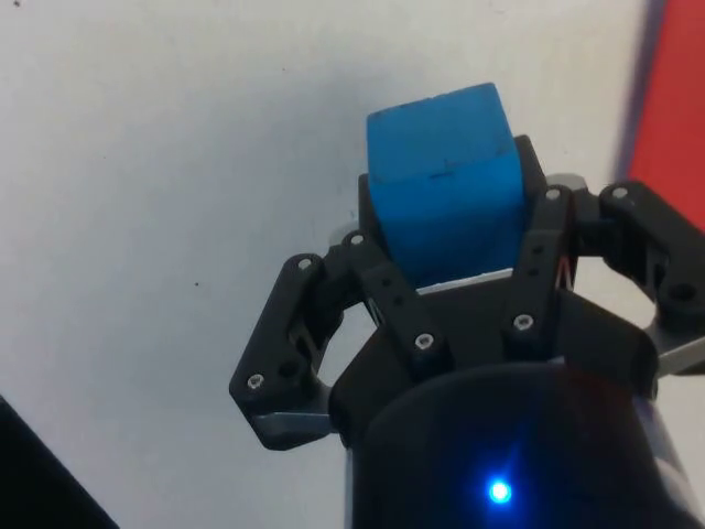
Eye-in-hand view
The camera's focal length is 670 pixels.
**Looking at this photo, is the spot at x=293, y=493 or the spot at x=664, y=86 farther from where the picture was taken?**
The spot at x=293, y=493.

**Looking at this photo, is the spot at x=9, y=34 or the spot at x=212, y=204 farther from where the picture was taken?**
The spot at x=212, y=204.

**Looking at this photo, is the spot at x=25, y=73 or the spot at x=13, y=292 farther from where the picture was taken?**
The spot at x=13, y=292.

